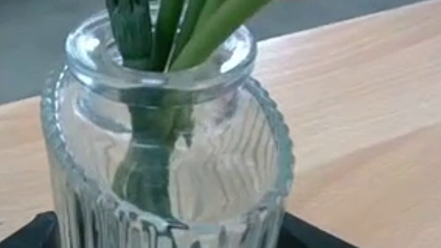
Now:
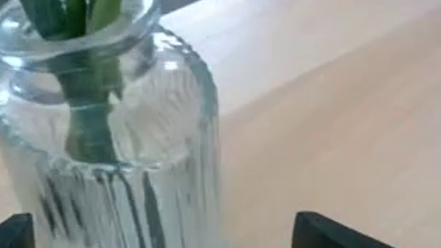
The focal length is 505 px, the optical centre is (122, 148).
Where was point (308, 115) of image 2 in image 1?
[398, 183]
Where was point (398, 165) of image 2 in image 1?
out of view
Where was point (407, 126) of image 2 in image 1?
out of view
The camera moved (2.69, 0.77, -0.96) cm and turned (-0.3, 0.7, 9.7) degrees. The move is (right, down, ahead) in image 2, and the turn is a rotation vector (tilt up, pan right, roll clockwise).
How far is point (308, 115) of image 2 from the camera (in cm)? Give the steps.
In image 1: (398, 183)
Lens distortion: small
With the camera's turn undone = (398, 183) rotated by (0.3, -0.7, -9.7) degrees = (392, 134)
Shift in x = 392 - 308 = 84 px
Pixels from centre = 392 - 122 = 270 px
Depth = (focal length * move right - pixels from centre * move ahead) / shift = (505 * 2.69 - 270 * (-0.96)) / 84 = (1358.45 - (-259.2)) / 84 = 1617.65 / 84 = 19.3 cm
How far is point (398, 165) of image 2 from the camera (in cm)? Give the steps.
In image 1: out of view, so can't triangulate
Estimated depth ~ 16.2 cm
